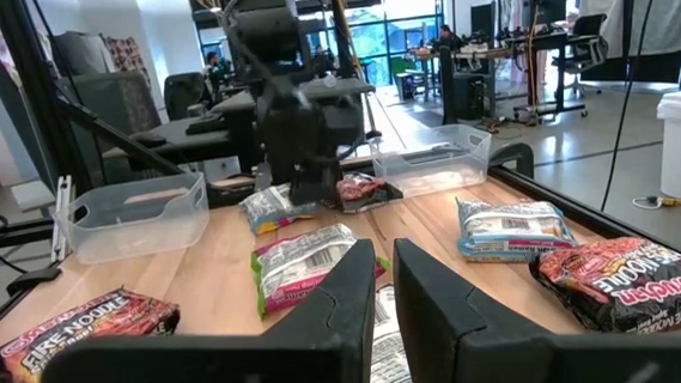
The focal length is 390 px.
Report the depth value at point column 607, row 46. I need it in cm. It's about 366.7cm away.
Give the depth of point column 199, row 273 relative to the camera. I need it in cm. Around 50.9cm.
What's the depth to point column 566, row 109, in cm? Looks like 431.4cm.
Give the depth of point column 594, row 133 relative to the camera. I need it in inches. The depth is 143.7in.
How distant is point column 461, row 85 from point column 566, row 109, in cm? Just about 121.0cm.
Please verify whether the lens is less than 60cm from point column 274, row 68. Yes
